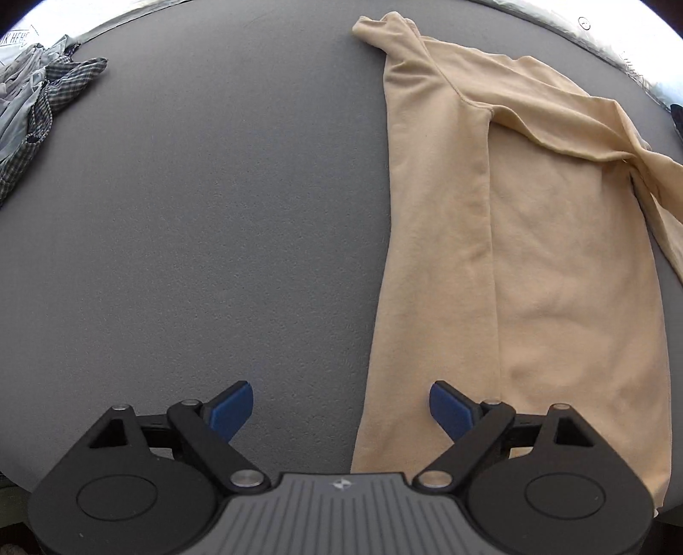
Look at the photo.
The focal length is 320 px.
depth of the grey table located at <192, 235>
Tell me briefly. 18.0 centimetres.
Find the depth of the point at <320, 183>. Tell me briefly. Somewhere near 18.9 centimetres.
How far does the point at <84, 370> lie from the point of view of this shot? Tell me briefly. Somewhere near 15.8 centimetres.
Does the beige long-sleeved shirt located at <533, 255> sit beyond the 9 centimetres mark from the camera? yes
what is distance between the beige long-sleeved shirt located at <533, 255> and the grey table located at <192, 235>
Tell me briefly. Best guess: 21.5 centimetres.
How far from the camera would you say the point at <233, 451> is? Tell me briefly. Somewhere near 7.2 centimetres.
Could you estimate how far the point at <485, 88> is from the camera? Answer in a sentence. It's roughly 18.8 centimetres from the lens.
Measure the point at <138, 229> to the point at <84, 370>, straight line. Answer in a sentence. It's about 10.2 centimetres.
